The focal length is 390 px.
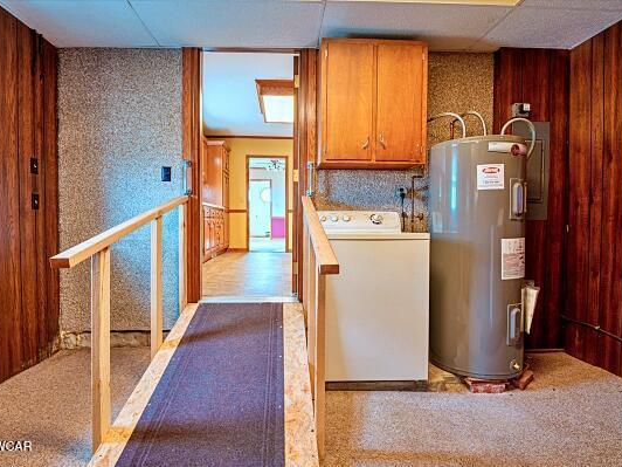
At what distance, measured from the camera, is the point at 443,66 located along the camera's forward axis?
303cm

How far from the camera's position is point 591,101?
9.54ft

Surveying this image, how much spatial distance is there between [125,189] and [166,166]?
1.20 ft

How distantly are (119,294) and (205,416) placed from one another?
1.76 metres

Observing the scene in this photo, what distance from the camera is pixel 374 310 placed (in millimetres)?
2440

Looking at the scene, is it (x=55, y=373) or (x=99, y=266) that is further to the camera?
(x=55, y=373)

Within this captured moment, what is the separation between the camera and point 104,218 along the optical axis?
2.96m

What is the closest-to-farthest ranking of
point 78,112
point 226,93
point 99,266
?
point 99,266, point 78,112, point 226,93

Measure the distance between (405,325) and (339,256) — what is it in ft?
1.98

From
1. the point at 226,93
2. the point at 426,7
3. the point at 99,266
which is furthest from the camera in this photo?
the point at 226,93

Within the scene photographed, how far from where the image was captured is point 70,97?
114 inches

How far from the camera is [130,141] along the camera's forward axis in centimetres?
295

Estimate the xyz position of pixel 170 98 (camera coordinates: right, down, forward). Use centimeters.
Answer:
(-109, -104, 295)

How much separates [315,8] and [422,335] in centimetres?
214

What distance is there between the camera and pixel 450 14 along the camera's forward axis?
2465 millimetres

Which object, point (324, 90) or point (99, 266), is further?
point (324, 90)

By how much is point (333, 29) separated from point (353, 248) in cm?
151

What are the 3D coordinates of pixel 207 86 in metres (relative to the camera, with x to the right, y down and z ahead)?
(-1.24, -1.77, 4.58)

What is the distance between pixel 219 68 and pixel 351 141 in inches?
84.0

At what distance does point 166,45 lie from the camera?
2870 mm

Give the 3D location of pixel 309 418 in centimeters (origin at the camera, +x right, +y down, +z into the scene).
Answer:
(-1, 78, 162)

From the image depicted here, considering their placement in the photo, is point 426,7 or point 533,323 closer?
point 426,7

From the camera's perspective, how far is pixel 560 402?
2.31 metres
